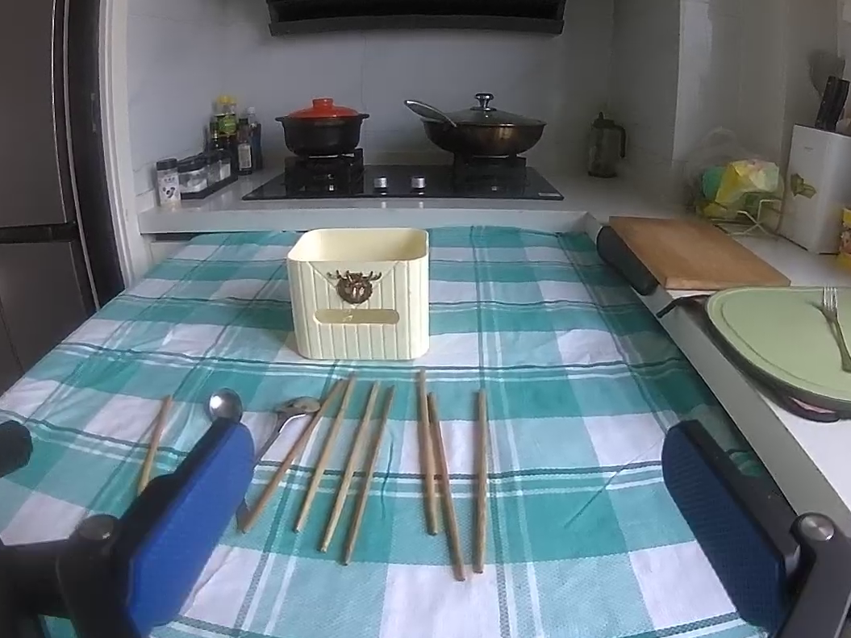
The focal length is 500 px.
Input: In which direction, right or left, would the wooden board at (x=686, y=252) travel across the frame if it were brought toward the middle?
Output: Left.
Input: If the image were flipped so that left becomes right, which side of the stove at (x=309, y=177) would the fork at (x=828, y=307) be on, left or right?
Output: Left.
